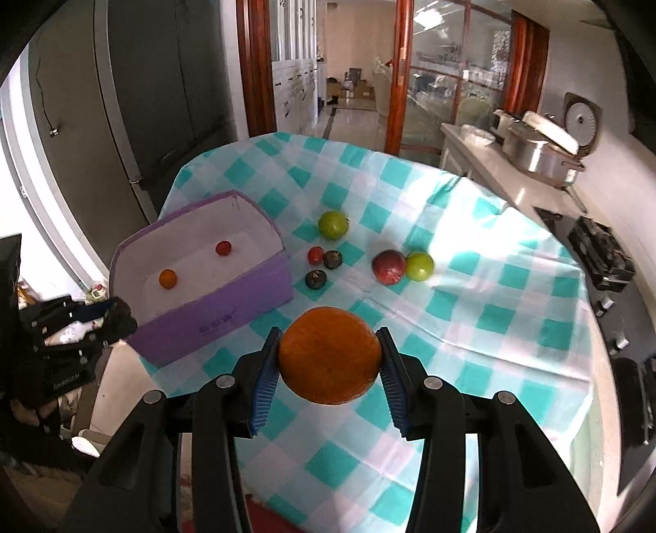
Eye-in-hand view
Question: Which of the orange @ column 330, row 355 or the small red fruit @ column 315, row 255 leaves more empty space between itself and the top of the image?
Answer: The orange.

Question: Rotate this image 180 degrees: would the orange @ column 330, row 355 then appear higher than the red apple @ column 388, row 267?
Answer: Yes.

